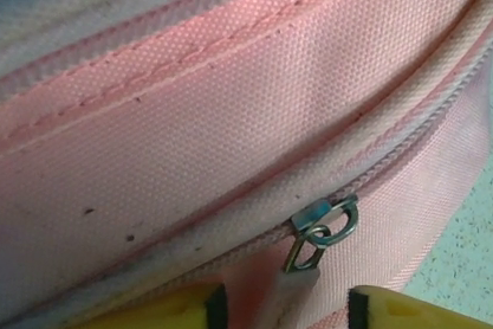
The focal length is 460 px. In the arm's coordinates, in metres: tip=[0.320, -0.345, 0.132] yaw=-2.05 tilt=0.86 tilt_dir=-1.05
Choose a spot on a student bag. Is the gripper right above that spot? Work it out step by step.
Student bag: pixel (198, 128)
Going straight down, the gripper lands at: (286, 308)
Offset right in the picture ≈ -0.029 m
Offset up in the picture ≈ 0.029 m
Picture right, in the arm's axes = (cos(yaw), sin(yaw)) = (cos(-2.05), sin(-2.05)) = (-0.461, -0.887)
Picture up, in the arm's axes = (-sin(yaw), cos(yaw)) = (0.887, -0.461)
Move = offset right × picture right + offset up × picture up = -0.029 × (-0.461, -0.887) + 0.029 × (0.887, -0.461) = (0.039, 0.012) m
New position = tip + move = (0.320, -0.345) + (0.039, 0.012) = (0.359, -0.333) m
Length of the move = √(0.039² + 0.012²) = 0.041 m
Lined up (within 0.02 m)? 0.041 ≥ 0.02, so no
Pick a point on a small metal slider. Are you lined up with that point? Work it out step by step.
Small metal slider: pixel (323, 220)
Going straight down, the gripper lands at: (286, 308)
Offset right in the picture ≈ -0.004 m
Offset up in the picture ≈ 0.017 m
Picture right, in the arm's axes = (cos(yaw), sin(yaw)) = (cos(-2.05), sin(-2.05)) = (-0.461, -0.887)
Picture up, in the arm's axes = (-sin(yaw), cos(yaw)) = (0.887, -0.461)
Move = offset right × picture right + offset up × picture up = -0.004 × (-0.461, -0.887) + 0.017 × (0.887, -0.461) = (0.017, -0.004) m
New position = tip + move = (0.320, -0.345) + (0.017, -0.004) = (0.337, -0.349) m
Length of the move = √(0.017² + (-0.004)²) = 0.017 m
Lined up (within 0.02 m)? 0.017 < 0.02, so yes
